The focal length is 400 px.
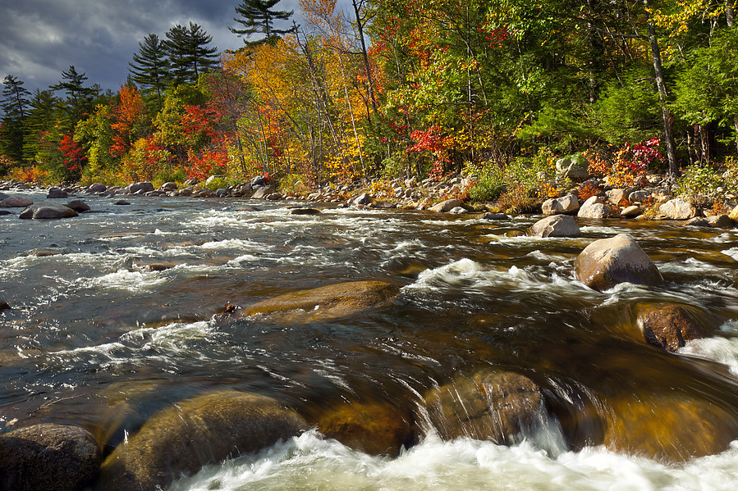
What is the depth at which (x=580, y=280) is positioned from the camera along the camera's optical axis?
18.9 feet

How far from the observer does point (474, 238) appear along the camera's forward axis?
925 centimetres

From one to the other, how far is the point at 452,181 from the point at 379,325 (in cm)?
1377

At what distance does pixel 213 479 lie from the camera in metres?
2.61

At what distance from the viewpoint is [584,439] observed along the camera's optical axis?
9.50ft

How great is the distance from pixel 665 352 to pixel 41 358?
19.3 ft

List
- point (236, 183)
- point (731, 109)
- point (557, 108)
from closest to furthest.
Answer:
point (731, 109) < point (557, 108) < point (236, 183)

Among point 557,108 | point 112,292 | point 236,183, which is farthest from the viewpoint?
point 236,183

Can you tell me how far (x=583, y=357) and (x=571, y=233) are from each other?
5.90m

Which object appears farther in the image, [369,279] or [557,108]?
[557,108]

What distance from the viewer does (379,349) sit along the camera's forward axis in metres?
4.06

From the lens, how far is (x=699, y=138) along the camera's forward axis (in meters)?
12.4

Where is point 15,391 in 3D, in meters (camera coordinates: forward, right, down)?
(3.45, -2.77, 1.13)

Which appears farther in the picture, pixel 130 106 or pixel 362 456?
pixel 130 106

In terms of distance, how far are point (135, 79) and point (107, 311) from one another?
5561 centimetres

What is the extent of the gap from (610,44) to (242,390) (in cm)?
1770

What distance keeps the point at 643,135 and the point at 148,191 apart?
34.5 metres

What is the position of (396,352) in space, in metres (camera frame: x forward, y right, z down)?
(3.99, 0.29, 1.02)

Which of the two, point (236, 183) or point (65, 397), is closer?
point (65, 397)

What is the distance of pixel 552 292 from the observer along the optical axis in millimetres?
5431

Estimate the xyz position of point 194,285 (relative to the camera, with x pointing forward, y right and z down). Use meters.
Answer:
(6.12, -2.51, 0.56)

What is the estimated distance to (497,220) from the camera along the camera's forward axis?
11689 mm

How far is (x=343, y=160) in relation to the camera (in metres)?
23.5
